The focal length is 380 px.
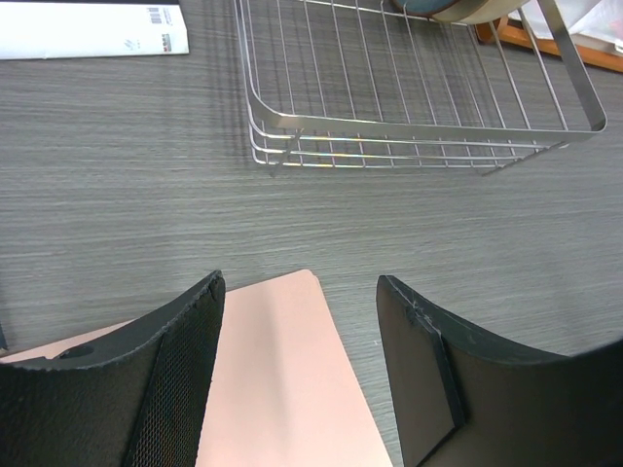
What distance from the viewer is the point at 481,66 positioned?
47.2 cm

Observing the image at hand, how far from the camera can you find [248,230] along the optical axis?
1.050 feet

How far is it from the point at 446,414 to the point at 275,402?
0.22 metres

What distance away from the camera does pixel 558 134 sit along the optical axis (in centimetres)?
29.8

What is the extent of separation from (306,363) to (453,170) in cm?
25.3

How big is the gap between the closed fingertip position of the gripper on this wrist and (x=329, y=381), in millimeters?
166

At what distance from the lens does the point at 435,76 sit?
44.5cm

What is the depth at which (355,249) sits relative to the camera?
341 millimetres

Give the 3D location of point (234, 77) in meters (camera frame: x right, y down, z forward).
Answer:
(-0.076, -0.153, 0.368)

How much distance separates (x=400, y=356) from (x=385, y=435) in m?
0.22

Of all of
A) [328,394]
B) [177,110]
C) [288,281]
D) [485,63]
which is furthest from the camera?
[485,63]

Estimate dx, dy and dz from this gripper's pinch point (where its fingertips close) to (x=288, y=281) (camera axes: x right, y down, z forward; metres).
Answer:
(-0.016, 0.019, 0.160)

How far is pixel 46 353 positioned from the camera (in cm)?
24.6

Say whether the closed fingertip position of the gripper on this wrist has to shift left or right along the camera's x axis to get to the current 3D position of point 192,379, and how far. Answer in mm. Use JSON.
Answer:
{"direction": "left", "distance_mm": 30}

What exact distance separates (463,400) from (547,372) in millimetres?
28

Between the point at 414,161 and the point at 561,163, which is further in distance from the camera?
the point at 561,163

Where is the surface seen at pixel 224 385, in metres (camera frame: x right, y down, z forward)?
(-0.062, 0.106, 0.268)

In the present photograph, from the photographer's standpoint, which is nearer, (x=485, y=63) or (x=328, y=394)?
(x=328, y=394)

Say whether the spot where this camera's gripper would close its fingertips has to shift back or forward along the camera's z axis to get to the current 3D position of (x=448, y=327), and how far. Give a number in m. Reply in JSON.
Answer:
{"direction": "back", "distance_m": 0.058}

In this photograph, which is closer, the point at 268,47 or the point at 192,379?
the point at 192,379

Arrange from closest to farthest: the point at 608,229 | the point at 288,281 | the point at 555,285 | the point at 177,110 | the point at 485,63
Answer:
1. the point at 288,281
2. the point at 177,110
3. the point at 555,285
4. the point at 608,229
5. the point at 485,63

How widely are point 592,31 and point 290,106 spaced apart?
44.7 cm

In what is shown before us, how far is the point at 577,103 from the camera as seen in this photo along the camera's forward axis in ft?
1.64

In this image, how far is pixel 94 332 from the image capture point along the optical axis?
26.0 cm

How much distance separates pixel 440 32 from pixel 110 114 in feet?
1.29

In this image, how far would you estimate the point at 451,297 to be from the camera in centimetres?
35.1

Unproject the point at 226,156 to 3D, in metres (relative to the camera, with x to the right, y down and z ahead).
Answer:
(-0.076, -0.070, 0.338)
